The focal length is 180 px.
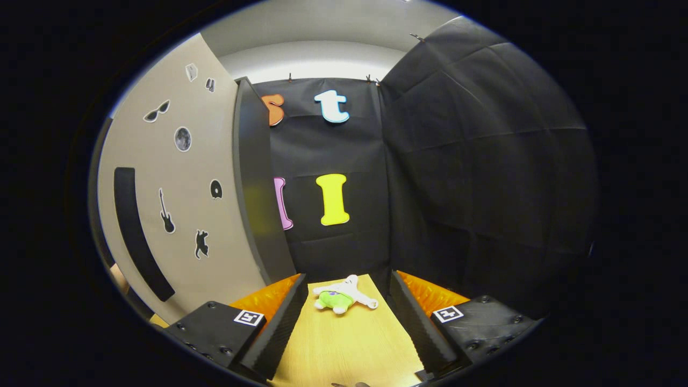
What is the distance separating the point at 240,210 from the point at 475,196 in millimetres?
709

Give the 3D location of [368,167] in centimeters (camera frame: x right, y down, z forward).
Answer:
(13.7, -19.7, 96.2)

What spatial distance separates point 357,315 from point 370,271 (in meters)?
0.485

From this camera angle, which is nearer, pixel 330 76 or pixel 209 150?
pixel 209 150

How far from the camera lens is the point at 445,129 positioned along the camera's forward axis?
0.542 m

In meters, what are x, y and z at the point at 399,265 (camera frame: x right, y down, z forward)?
(0.321, 0.454, 0.917)

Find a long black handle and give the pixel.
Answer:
(134, 231)

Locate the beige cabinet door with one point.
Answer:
(183, 236)

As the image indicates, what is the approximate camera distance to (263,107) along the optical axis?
1.781 feet

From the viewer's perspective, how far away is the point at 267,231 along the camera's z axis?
1.597 feet

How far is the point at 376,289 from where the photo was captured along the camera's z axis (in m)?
0.658

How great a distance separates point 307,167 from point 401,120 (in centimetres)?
57.7

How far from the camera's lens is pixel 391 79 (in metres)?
0.773

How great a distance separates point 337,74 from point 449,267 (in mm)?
1465

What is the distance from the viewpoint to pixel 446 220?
0.601 m

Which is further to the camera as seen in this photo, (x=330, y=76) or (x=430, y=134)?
(x=330, y=76)

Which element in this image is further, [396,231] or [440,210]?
[396,231]

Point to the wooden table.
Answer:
[344,344]

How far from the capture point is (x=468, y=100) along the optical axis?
392mm

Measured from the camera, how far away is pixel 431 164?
25.58 inches
